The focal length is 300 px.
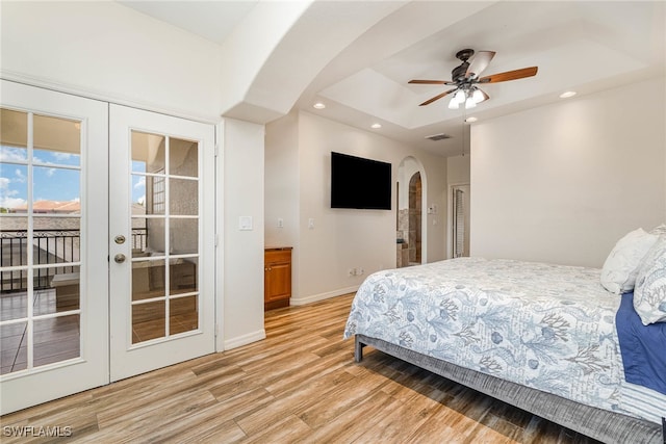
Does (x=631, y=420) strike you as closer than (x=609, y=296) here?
Yes

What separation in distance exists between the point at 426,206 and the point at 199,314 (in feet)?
16.9

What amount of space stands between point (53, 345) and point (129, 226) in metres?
0.89

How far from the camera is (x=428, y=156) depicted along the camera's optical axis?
251 inches

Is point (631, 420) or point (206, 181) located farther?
point (206, 181)

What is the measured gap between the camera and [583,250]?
347 centimetres

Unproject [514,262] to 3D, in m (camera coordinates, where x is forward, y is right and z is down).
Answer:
(3.23, 1.97, 0.44)

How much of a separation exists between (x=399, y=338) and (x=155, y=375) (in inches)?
72.6

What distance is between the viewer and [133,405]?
1.88m

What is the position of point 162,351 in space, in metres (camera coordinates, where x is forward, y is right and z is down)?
(2.36, -1.35, 1.03)

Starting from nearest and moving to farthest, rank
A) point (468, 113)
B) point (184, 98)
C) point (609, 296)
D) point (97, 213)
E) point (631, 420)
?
point (631, 420), point (609, 296), point (97, 213), point (184, 98), point (468, 113)

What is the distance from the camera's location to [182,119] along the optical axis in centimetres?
245

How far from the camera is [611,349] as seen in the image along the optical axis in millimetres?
1398

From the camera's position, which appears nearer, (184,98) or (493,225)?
(184,98)

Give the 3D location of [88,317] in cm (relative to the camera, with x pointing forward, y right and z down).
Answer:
(206, -169, 66)

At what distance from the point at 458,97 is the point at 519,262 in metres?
1.91

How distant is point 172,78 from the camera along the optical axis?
7.85ft

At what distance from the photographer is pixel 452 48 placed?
314 cm

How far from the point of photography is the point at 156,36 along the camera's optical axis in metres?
2.32

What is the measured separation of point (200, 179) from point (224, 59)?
3.54 feet

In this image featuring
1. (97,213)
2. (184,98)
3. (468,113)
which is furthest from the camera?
(468,113)

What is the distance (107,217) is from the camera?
212cm
